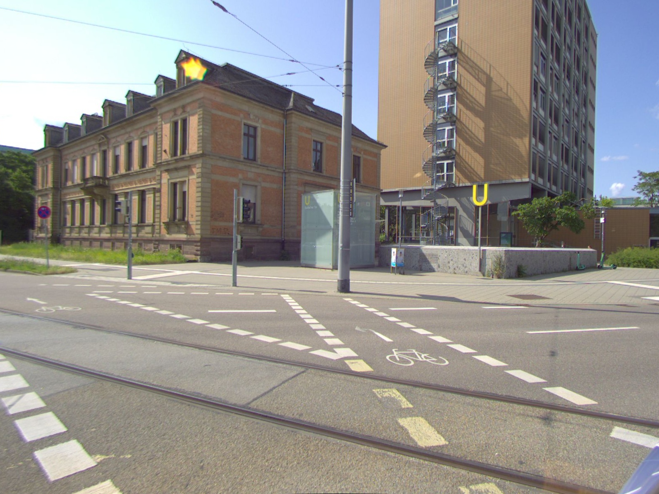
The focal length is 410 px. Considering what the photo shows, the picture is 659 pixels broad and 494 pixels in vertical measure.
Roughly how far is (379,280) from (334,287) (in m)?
3.01

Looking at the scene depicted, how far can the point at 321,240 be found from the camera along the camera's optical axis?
22.8m

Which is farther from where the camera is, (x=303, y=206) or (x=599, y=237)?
(x=599, y=237)

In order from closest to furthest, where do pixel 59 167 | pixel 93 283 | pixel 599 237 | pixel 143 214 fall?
pixel 93 283
pixel 143 214
pixel 599 237
pixel 59 167

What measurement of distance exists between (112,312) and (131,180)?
29248mm

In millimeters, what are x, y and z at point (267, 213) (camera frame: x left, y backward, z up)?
(4477, -29828, 2332)

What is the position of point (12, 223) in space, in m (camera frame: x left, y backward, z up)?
(41.80, -55.21, 2.99)

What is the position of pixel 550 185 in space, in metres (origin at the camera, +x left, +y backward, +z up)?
(-25.69, -46.64, 6.90)

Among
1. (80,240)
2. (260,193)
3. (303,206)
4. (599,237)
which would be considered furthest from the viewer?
(80,240)

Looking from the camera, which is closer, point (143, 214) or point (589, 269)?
point (589, 269)

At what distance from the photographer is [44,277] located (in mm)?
16236

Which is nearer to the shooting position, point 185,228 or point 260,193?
point 185,228

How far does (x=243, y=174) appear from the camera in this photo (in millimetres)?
28090

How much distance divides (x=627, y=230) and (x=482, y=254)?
27145 millimetres

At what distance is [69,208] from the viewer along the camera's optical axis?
43.7 meters

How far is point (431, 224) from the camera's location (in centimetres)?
4409

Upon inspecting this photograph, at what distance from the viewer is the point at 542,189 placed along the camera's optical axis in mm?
44637

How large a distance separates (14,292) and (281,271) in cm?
1037

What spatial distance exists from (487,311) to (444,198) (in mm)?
36594

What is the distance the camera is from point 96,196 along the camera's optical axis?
38682 mm

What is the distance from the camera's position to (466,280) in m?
17.3

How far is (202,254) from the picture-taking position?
1018 inches

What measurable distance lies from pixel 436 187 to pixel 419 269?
851 inches
